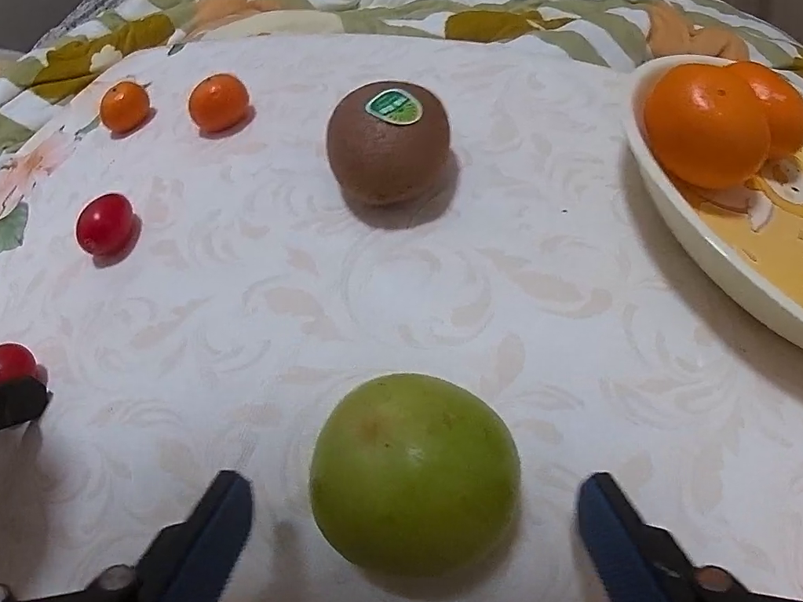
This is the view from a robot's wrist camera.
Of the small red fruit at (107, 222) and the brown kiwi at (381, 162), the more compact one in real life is the small red fruit.
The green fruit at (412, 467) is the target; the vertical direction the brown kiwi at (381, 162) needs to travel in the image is down.
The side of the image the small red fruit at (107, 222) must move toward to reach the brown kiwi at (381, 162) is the right.
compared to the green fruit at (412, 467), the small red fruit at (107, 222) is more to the left in this shot.
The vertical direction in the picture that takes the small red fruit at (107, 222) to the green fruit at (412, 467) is down.
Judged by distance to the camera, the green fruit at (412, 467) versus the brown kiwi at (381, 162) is closer.
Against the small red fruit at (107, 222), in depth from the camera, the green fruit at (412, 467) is closer.
